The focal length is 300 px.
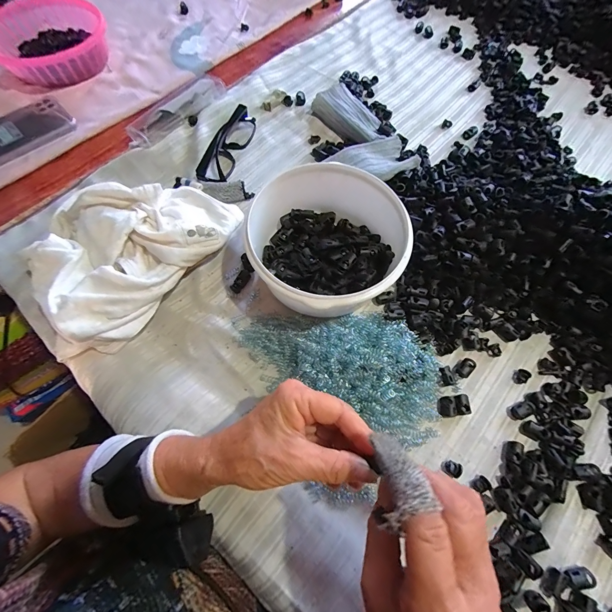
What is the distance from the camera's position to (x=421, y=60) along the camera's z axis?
0.528 m

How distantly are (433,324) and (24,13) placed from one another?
89.2cm

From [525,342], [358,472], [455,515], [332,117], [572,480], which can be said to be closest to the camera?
[455,515]

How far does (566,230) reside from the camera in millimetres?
324

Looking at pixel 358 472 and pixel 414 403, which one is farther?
pixel 414 403

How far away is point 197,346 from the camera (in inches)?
12.73

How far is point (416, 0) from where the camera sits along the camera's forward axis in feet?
1.928

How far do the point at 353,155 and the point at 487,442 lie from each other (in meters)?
0.355

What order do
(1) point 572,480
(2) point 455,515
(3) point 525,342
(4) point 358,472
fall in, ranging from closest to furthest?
(2) point 455,515, (4) point 358,472, (1) point 572,480, (3) point 525,342

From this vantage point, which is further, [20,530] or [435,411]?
[435,411]

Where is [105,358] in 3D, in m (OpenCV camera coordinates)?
(-0.204, 0.053, 0.308)

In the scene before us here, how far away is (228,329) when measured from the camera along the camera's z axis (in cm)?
33.1

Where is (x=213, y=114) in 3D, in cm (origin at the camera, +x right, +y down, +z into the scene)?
(-13.4, -27.8, 43.9)

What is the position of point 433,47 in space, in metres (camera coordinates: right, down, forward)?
(0.229, -0.462, 0.541)

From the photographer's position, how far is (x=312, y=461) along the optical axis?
202 mm

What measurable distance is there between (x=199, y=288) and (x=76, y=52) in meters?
0.440

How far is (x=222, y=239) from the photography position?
1.128 ft

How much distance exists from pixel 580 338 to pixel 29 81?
81.6cm

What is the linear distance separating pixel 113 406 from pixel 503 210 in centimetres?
46.2

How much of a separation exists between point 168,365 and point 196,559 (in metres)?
0.165

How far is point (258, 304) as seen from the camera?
34.2 centimetres

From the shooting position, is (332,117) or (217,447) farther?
(332,117)

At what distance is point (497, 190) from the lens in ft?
1.163
